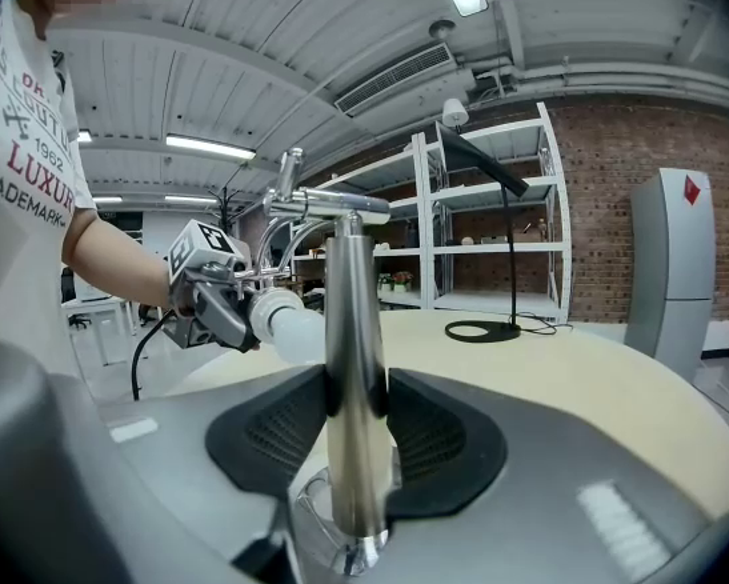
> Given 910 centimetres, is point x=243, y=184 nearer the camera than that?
Yes.
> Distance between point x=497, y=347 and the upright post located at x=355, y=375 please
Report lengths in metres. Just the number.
0.473
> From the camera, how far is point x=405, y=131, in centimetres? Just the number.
187.4
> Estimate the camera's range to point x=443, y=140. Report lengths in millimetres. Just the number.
405
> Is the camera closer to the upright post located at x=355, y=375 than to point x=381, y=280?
Yes.
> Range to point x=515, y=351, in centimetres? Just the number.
40.2
